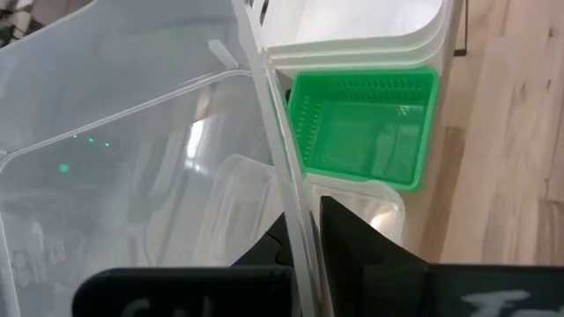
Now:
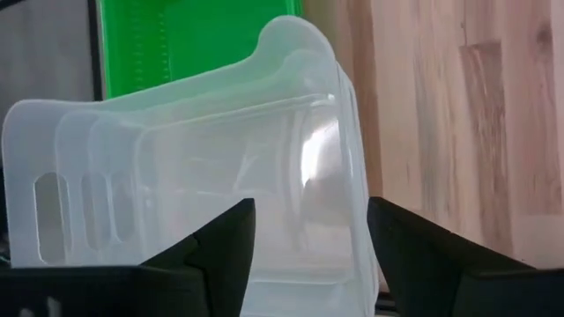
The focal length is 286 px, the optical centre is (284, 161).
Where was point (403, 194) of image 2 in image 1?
hidden
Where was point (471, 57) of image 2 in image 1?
[548, 209]
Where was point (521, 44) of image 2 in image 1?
out of view
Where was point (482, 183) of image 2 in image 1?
out of view
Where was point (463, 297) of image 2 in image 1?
on the gripper
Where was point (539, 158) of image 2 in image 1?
out of view
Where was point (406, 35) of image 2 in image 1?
[491, 171]
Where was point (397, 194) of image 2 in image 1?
hidden
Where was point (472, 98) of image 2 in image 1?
[541, 245]
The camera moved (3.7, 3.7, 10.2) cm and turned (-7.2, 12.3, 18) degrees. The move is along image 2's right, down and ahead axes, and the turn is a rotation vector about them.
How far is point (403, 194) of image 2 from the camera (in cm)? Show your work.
Same point in image 1: hidden, so can't triangulate
Estimated depth ≈ 34.7 cm
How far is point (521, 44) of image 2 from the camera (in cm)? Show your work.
Same point in image 1: out of view, so can't triangulate
Estimated depth ≈ 30.3 cm
